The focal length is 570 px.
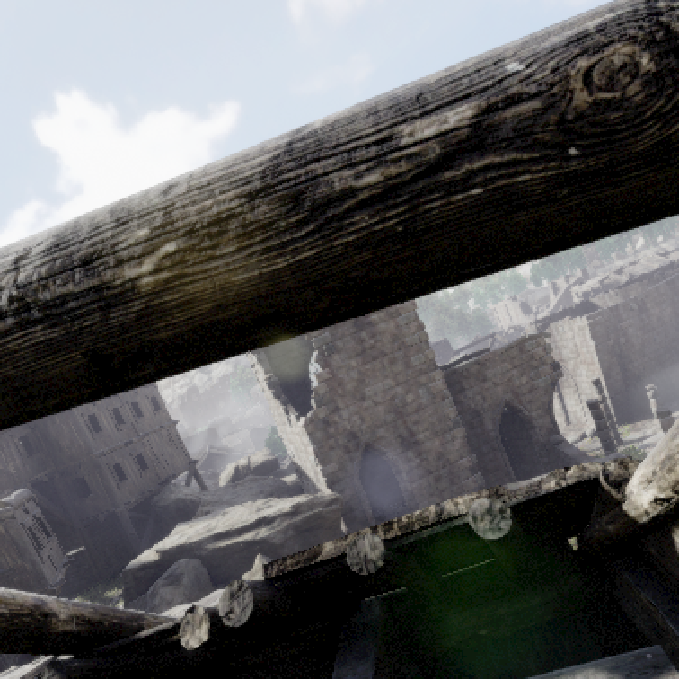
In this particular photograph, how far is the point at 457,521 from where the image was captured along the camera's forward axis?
388cm

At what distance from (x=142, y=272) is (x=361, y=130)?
1.87 ft

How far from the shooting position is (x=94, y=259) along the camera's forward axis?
1351 mm

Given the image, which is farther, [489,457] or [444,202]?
[489,457]

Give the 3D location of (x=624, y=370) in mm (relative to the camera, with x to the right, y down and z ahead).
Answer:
(17227, 2066, 35204)

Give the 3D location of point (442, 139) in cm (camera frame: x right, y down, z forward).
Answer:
(20, -38, 118)

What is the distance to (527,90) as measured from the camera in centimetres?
115

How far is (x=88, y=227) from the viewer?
1.39 meters

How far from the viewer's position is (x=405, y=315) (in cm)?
2287

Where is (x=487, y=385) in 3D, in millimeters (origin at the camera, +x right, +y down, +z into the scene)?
(6352, 2072, 24783)

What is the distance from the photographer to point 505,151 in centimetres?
116

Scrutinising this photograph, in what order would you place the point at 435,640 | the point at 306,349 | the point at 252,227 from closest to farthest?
the point at 252,227, the point at 435,640, the point at 306,349

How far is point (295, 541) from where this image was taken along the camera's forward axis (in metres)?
19.0

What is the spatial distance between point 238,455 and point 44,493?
48.0 m

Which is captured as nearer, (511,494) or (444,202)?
(444,202)

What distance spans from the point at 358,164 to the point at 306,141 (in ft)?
0.46

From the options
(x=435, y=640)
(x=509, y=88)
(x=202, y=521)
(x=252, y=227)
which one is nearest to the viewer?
(x=509, y=88)

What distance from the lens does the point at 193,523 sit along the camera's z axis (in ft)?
69.3

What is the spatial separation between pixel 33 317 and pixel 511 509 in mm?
3424

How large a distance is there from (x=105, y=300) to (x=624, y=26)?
1184 millimetres

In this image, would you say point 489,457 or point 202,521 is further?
point 489,457

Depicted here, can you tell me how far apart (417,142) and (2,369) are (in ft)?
3.68

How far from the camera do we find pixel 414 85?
1.27 metres
